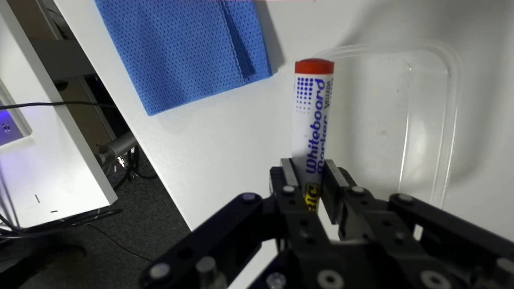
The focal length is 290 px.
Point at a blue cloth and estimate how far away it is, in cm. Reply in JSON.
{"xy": [185, 52], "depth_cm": 26.5}
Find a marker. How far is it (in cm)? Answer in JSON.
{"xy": [311, 120], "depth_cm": 14.9}
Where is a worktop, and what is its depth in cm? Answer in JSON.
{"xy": [232, 136], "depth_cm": 29.8}
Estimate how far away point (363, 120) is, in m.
0.28
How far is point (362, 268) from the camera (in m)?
0.09
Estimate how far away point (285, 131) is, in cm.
28.9
